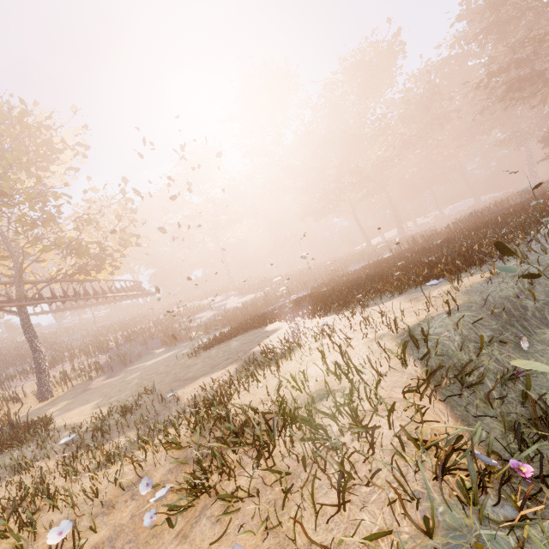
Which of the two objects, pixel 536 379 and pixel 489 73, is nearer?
pixel 536 379

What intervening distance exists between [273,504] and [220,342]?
10.4 meters

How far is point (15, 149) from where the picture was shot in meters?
18.1

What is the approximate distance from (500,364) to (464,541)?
249 centimetres

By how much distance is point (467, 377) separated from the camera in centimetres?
314

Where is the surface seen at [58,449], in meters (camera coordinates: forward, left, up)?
(6.78, 5.33, -4.31)

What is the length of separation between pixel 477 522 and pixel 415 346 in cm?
191

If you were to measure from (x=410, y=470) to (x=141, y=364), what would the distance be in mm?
21007

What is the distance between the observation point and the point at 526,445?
249 cm

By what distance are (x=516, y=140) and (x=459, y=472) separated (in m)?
68.7

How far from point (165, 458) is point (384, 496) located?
137 inches

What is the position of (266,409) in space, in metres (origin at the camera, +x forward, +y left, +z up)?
(3.73, 0.11, -1.83)

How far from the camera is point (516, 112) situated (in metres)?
49.1

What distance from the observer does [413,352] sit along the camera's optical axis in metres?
3.38

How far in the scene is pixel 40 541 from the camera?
363 centimetres

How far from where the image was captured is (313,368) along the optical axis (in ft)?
15.1

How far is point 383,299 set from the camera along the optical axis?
656 centimetres

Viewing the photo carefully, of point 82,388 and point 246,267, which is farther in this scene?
point 246,267

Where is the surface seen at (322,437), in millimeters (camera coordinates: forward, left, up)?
(2877, -508, -1704)

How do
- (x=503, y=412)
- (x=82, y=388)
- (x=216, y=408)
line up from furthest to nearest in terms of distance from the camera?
(x=82, y=388) → (x=216, y=408) → (x=503, y=412)

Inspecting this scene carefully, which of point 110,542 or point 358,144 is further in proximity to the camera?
point 358,144

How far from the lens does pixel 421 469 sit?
1838 mm

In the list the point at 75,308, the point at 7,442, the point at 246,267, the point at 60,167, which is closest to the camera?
the point at 7,442
